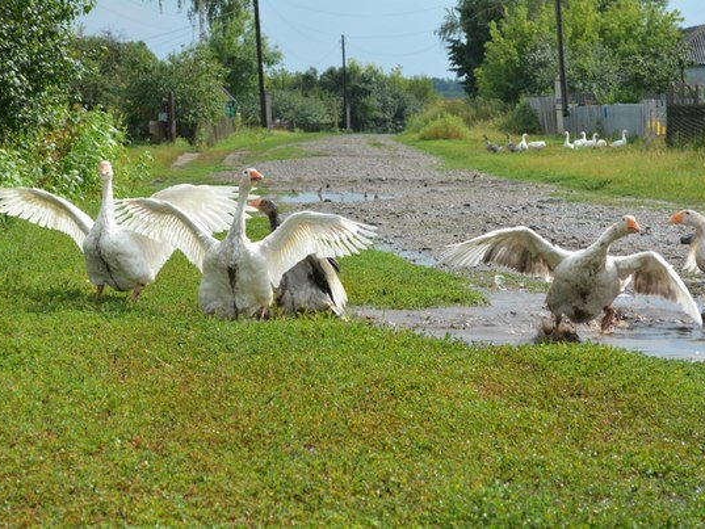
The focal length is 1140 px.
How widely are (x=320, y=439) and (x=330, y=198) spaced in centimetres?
1693

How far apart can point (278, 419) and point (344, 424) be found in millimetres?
381

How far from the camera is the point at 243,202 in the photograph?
9637mm

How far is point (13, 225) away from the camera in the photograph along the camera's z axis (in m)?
15.1

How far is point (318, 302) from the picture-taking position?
10.2 meters

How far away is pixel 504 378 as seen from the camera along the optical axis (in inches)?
294

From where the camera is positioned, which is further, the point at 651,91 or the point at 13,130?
the point at 651,91

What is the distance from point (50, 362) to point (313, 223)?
8.62 feet

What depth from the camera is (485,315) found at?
35.5 feet

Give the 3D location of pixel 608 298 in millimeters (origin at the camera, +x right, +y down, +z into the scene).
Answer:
(2188, 292, 9764)

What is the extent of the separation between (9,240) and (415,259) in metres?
5.06

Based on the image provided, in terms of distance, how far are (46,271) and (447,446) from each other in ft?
22.9

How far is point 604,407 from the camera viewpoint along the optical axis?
6.92 metres

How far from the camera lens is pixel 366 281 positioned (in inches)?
477

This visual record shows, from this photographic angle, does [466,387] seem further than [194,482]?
Yes

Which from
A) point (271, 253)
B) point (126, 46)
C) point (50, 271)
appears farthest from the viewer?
point (126, 46)

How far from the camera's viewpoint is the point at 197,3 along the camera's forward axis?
60115mm

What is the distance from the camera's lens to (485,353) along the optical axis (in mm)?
8099

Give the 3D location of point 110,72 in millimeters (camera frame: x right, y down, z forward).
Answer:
(-11255, -8931, 52918)

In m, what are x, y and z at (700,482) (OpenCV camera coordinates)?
(1.74, 1.09, 5.73)

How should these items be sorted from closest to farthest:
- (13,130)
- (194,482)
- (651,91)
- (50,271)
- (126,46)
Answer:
(194,482) < (50,271) < (13,130) < (651,91) < (126,46)

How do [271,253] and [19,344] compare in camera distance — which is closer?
[19,344]

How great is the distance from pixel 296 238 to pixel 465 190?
1515 centimetres
